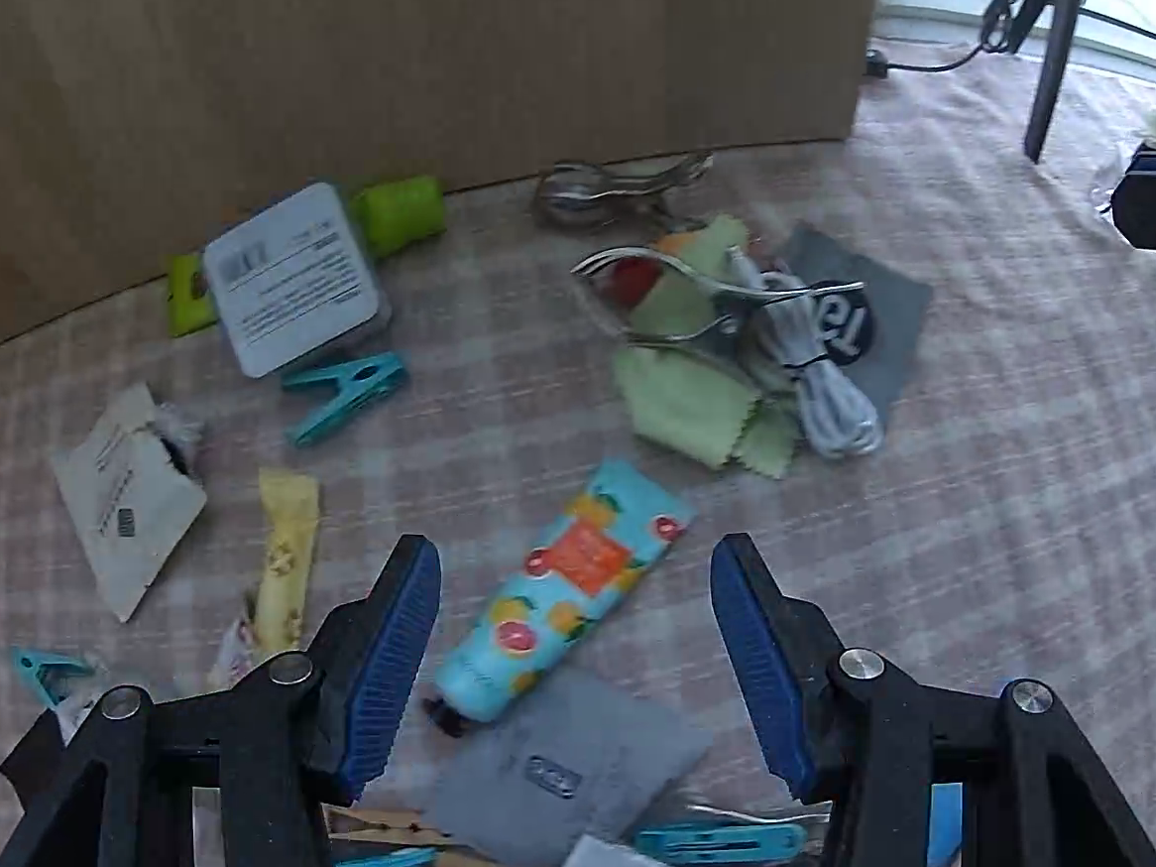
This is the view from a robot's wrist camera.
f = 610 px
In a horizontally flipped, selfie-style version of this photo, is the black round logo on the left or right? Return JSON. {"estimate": "left"}
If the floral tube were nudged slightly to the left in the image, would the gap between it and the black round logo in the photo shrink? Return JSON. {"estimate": "no"}
